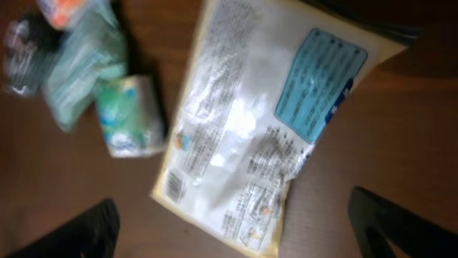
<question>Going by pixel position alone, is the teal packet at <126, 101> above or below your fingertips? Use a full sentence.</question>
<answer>The teal packet at <126, 101> appears above the fingertips in the image.</answer>
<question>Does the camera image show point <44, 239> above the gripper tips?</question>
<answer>No.</answer>
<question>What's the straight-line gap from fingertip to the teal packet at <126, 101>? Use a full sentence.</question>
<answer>The gap from the gripper tips to the teal packet at <126, 101> is around 15 cm.</answer>
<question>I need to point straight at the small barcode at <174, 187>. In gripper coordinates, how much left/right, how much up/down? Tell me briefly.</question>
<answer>Go 5 cm left and 6 cm down.</answer>
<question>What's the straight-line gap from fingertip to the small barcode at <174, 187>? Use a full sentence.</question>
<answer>The gap from the gripper tips to the small barcode at <174, 187> is around 12 cm.</answer>
